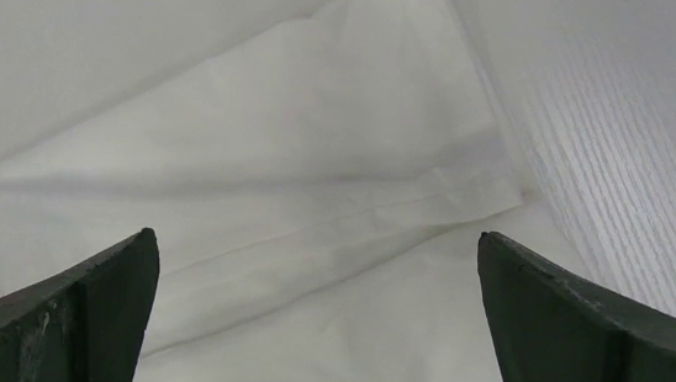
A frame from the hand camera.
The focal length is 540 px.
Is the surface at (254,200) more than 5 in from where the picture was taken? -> Yes.
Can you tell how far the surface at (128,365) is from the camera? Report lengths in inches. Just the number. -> 5.0
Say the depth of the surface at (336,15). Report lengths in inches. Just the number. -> 9.9
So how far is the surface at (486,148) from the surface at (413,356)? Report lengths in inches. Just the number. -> 4.0
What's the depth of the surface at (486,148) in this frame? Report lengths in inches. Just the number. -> 9.4
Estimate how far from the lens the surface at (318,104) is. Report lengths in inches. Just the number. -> 10.1
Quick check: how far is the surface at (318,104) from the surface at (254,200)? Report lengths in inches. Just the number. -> 2.3
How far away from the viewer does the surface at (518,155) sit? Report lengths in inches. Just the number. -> 9.3
